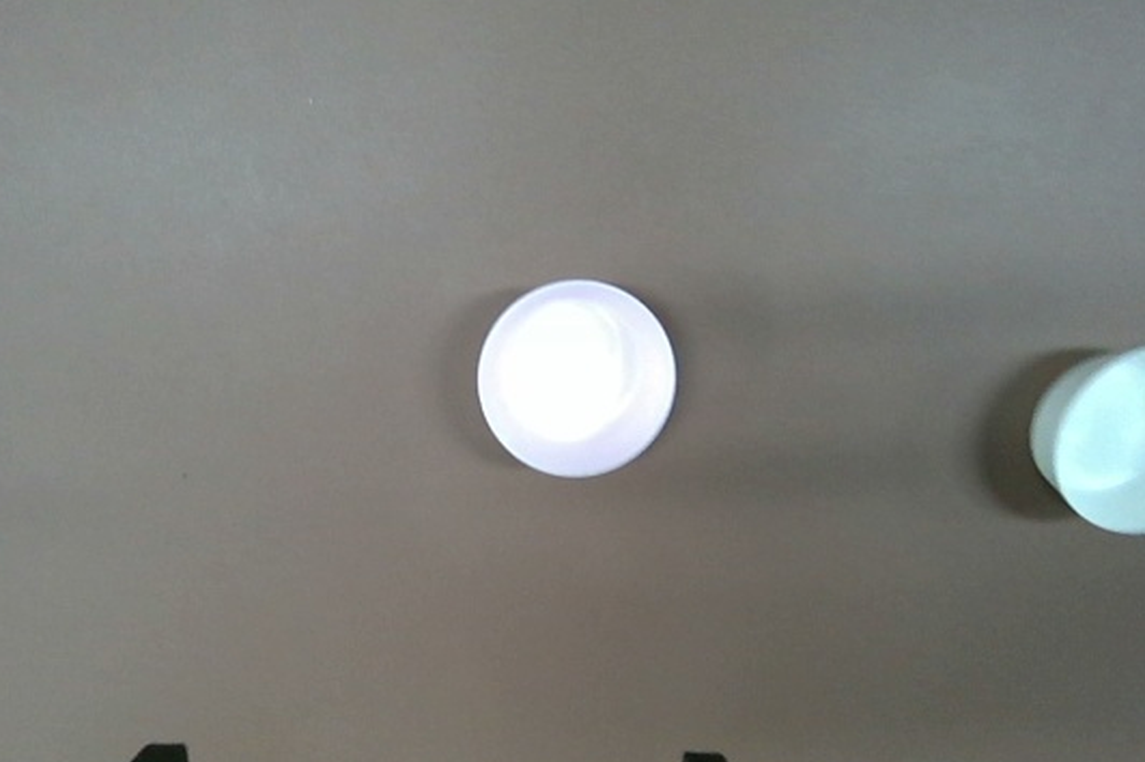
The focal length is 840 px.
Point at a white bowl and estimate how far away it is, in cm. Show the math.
Pixel: (1111, 438)
Opposite edges: (1099, 356), (1099, 526)
Span in the image = 526 - 356 = 170 px
Actual span ≈ 10.9 cm
Distance = focal length · actual span / span in the image = 840 · 10.9 / 170 = 53.9 cm
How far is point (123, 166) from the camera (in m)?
0.514
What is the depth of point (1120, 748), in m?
0.620
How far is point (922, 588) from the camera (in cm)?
58.6
